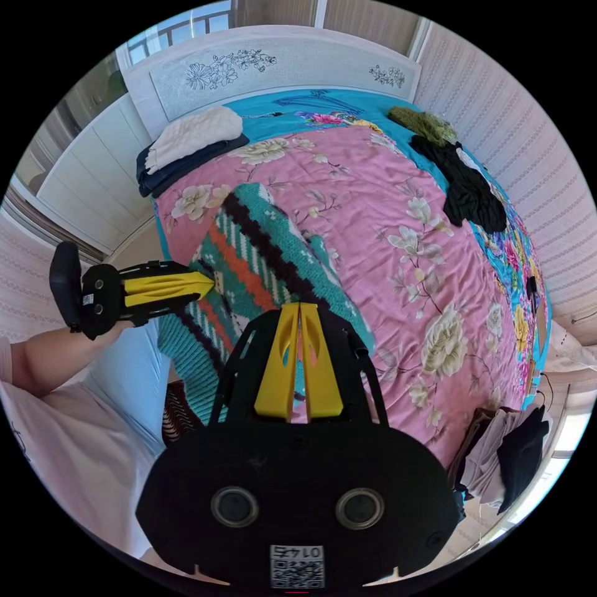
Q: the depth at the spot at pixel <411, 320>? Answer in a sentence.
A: I'd estimate 358 mm.
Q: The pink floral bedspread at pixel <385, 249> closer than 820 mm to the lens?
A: yes
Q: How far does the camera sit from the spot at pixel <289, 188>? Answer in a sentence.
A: The camera is 386 mm from the spot at pixel <289, 188>.
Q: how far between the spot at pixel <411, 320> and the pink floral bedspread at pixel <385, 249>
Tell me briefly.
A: About 181 mm, straight-line.
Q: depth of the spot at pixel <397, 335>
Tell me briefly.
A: Approximately 350 mm.
